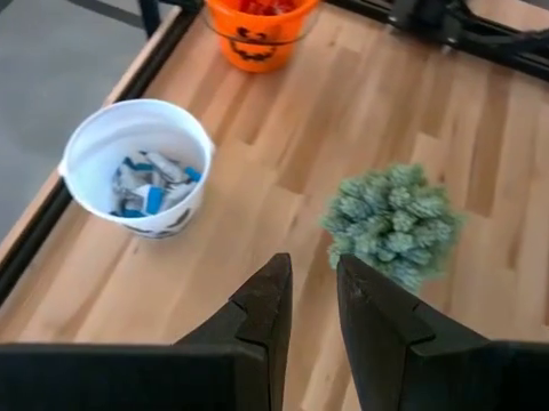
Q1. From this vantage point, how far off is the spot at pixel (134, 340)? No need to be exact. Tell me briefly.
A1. The spot at pixel (134, 340) sits 17 inches from the camera.

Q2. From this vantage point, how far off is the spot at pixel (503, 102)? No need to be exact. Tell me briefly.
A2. The spot at pixel (503, 102) sits 24 inches from the camera.

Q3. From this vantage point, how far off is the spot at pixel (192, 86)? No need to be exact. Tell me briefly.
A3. The spot at pixel (192, 86) sits 23 inches from the camera.

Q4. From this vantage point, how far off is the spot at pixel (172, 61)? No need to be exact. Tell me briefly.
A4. The spot at pixel (172, 61) sits 23 inches from the camera.

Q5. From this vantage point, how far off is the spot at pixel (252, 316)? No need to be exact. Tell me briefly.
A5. The spot at pixel (252, 316) sits 3 inches from the camera.

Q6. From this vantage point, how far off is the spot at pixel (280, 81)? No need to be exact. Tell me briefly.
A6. The spot at pixel (280, 81) sits 23 inches from the camera.

